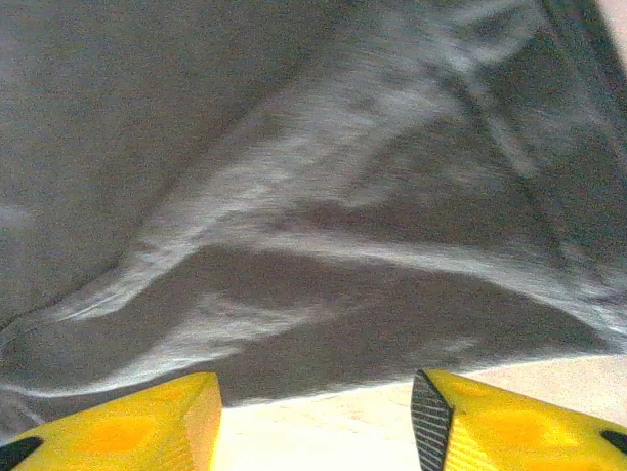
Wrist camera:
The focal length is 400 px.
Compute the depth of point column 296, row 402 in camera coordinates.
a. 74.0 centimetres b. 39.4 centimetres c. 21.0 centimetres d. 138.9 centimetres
c
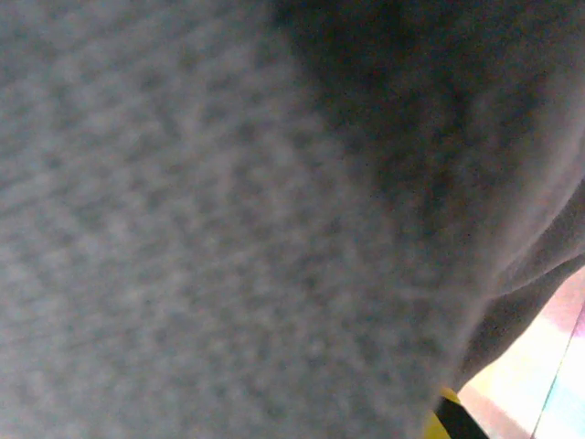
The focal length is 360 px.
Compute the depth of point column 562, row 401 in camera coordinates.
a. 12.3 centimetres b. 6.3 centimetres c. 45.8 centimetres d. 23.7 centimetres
c
